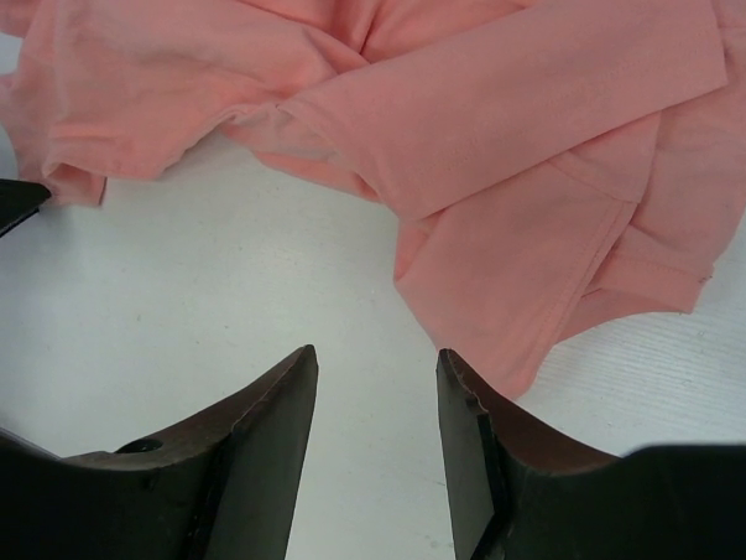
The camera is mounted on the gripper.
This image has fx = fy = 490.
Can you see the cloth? yes
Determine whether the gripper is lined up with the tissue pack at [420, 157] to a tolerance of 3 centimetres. not in view
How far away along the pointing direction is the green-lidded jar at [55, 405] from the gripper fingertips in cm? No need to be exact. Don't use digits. not found
